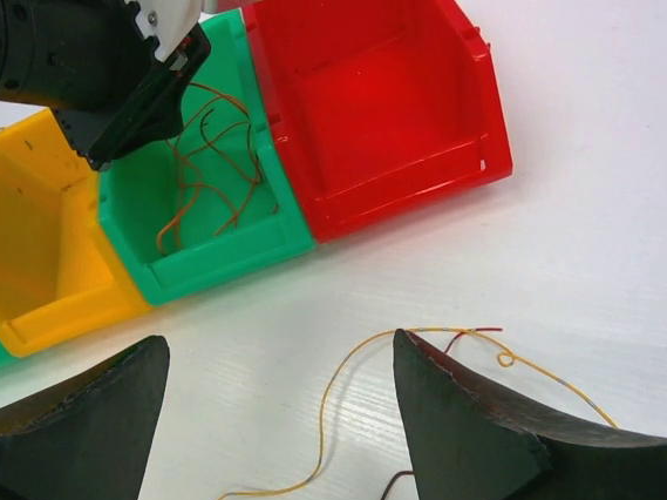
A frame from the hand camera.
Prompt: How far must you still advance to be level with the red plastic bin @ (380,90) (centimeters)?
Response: 25.2 cm

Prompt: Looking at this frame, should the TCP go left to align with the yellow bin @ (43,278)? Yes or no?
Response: yes

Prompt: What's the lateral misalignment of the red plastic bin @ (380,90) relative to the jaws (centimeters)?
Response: 7.0 cm right

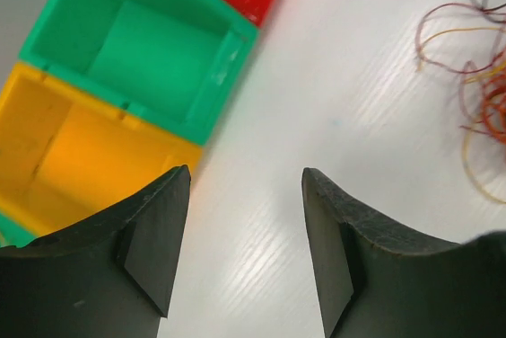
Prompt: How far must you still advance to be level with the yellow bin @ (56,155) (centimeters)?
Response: 13.8 cm

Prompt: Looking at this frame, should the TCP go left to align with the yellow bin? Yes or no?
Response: yes

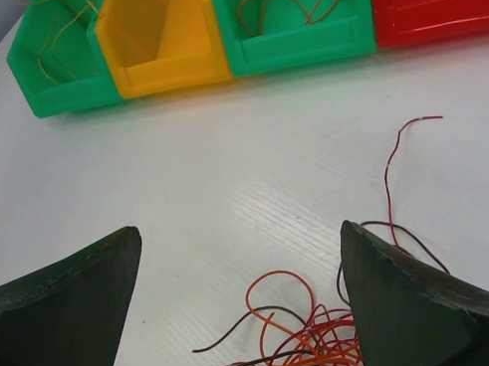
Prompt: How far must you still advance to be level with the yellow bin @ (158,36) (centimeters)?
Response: 32.5 cm

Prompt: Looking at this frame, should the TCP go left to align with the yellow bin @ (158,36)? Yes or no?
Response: yes

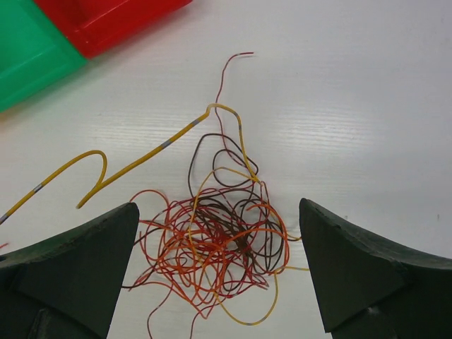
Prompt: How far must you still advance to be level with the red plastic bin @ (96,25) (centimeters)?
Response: 18.8 cm

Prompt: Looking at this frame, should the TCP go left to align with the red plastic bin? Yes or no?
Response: yes

